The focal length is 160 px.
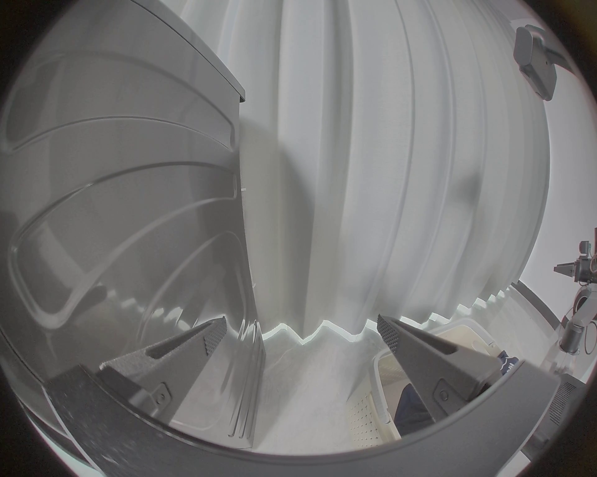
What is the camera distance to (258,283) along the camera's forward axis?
507 mm

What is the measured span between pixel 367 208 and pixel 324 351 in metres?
0.582

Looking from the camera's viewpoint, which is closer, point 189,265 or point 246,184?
point 189,265

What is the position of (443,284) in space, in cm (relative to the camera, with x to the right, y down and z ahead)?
(64.7, 20.7, 55.3)

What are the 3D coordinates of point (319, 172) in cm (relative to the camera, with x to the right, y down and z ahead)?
(5.4, -16.2, 37.9)

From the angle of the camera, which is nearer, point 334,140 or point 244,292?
point 244,292

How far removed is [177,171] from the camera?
12.2 cm

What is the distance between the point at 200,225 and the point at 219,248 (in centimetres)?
5.7

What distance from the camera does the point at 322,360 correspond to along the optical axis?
1.787 ft

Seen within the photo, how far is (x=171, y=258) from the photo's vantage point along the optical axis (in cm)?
12.2

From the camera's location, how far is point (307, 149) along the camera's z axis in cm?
38.1

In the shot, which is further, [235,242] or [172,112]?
[235,242]

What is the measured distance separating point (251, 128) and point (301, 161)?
15.5 centimetres

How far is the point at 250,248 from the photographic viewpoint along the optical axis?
0.448 m

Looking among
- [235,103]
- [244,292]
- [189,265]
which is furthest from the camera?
[244,292]

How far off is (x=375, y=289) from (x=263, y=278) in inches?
15.58

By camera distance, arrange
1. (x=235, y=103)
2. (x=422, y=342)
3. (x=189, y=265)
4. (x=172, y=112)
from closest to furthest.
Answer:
(x=422, y=342) → (x=172, y=112) → (x=189, y=265) → (x=235, y=103)

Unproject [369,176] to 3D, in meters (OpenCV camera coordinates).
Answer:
(0.210, -0.182, 0.434)

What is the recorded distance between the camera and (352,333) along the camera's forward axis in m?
0.643

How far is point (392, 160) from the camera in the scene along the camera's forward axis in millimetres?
380

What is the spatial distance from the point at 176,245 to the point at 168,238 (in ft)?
0.041

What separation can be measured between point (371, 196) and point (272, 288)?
0.453m

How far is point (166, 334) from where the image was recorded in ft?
0.341
